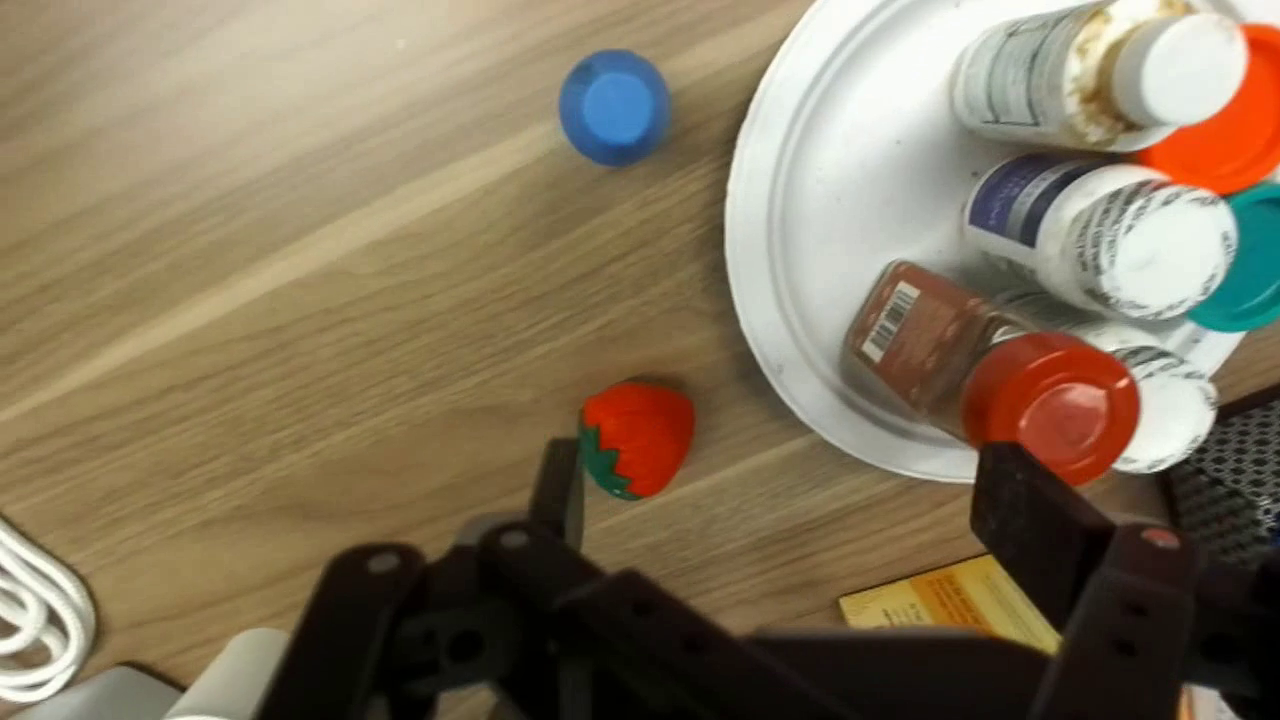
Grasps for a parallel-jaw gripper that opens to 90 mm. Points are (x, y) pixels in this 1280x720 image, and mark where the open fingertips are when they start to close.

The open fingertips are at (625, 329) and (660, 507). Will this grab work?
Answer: Yes

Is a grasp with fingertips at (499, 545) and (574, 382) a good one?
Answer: No

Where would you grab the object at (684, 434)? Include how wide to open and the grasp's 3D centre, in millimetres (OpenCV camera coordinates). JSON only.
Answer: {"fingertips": [[559, 428], [717, 414]], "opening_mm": 65, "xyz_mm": [-2, 23, 302]}

